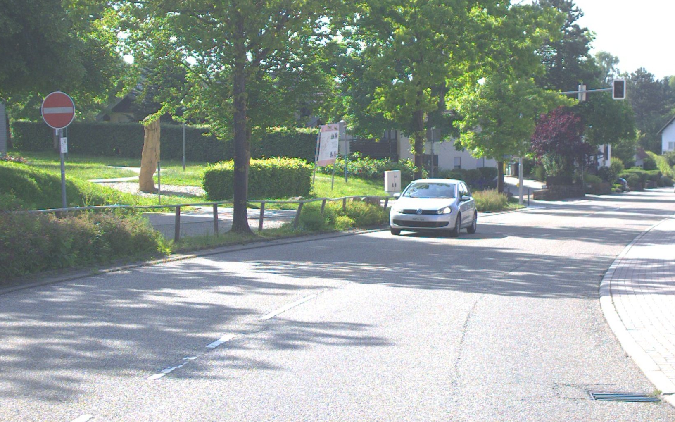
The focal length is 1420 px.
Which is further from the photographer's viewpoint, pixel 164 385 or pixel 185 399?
pixel 164 385

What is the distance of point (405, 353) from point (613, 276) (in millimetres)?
11275

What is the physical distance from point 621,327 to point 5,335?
6467 mm

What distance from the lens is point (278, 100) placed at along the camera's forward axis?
5185 centimetres

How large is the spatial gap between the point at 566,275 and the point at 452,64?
2178 centimetres

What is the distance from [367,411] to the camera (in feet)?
30.8

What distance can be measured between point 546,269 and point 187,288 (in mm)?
7630

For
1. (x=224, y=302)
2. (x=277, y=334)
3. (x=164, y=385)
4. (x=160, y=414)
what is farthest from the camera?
(x=224, y=302)

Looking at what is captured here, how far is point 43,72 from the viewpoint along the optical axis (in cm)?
4261

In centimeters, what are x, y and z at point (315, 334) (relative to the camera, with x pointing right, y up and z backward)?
(-21, -119, -1375)

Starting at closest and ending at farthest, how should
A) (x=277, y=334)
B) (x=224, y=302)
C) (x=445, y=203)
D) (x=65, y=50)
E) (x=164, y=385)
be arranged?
1. (x=164, y=385)
2. (x=277, y=334)
3. (x=224, y=302)
4. (x=445, y=203)
5. (x=65, y=50)

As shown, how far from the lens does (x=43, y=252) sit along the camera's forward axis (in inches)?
744

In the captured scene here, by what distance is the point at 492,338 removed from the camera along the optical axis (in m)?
13.7

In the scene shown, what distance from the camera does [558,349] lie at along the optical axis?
516 inches

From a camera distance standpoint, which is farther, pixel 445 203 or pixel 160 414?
pixel 445 203

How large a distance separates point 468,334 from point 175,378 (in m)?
4.26

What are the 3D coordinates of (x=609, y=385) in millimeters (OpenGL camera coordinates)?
(2101, -1337, -10987)

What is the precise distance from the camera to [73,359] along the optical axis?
38.0 feet

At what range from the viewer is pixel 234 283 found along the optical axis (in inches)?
764

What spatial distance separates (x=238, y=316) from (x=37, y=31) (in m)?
28.8

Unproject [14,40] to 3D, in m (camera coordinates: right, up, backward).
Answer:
(-9.77, 5.13, -42.67)

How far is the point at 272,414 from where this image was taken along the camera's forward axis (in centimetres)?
912

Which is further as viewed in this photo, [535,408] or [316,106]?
[316,106]
